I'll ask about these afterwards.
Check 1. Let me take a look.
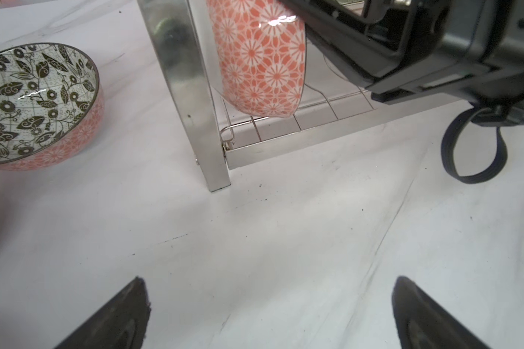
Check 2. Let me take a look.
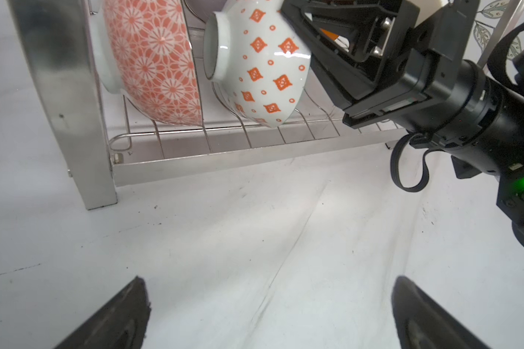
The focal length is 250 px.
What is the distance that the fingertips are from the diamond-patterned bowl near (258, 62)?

13.9 cm.

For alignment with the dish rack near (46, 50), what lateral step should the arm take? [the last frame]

Left by 7.9 cm.

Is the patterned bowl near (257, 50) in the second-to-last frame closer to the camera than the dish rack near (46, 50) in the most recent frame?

No.

